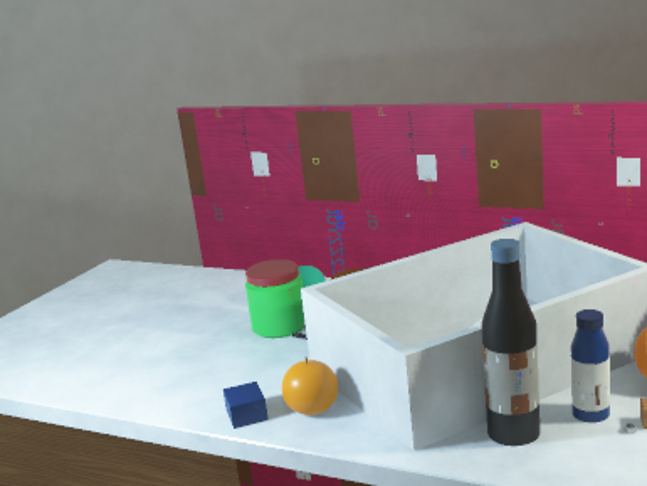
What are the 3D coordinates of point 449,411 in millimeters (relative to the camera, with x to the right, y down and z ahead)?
(145, 193, 1033)

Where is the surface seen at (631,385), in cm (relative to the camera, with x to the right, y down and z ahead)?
(37.9, 17.6, 110.3)

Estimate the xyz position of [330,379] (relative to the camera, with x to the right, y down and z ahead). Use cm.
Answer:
(0.9, 16.6, 110.8)

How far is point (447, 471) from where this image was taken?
38.46 inches

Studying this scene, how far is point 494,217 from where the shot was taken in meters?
1.720

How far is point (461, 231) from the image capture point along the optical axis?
1763mm

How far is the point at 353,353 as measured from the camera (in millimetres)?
1106

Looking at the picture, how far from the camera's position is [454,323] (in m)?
1.325

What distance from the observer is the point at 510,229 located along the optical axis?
1337 mm

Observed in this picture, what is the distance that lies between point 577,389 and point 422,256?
12.60 inches

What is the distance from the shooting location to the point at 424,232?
1802 millimetres

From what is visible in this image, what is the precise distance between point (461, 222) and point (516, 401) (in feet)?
2.620

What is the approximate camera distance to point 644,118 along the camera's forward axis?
153.2 cm

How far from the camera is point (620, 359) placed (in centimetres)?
114.7
